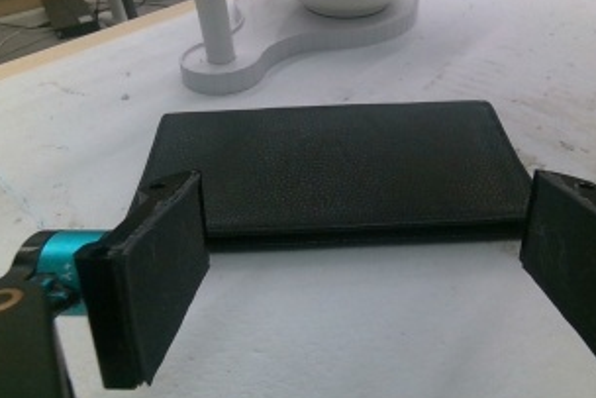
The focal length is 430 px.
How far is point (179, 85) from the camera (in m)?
0.305
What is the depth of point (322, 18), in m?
0.355
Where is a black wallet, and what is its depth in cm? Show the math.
Position in the image: (334, 175)
Edges: (141, 181), (521, 167)
Size in pixels = √((521 − 141)² + (181 − 167)²) = 380 px
Real size ≈ 18.7 cm
Distance from the camera = focal length × real size / size in pixels = 430 × 18.7 / 380 = 21.2 cm
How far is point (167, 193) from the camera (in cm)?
9.2
